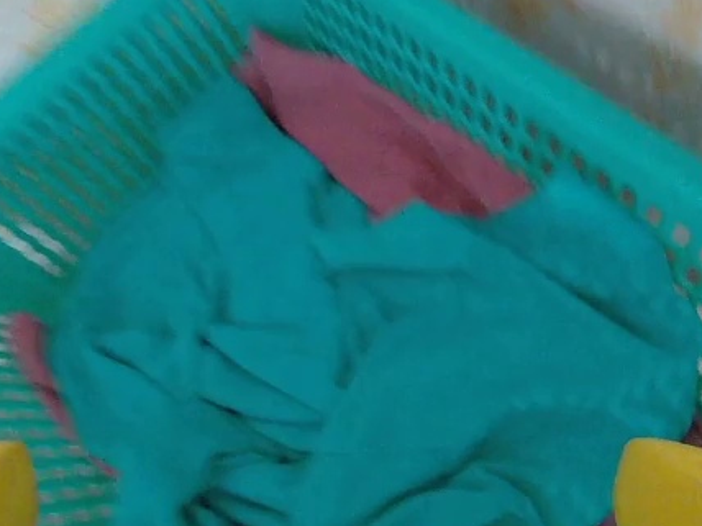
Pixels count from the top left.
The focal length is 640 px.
Q: In standard image coordinates, is the x value of the teal lattice basket at [87, 154] greater than half the image width?
A: no
Q: Going by the picture, should the teal lattice basket at [87, 154] be shifted right or left to make it less off-centre?
A: right
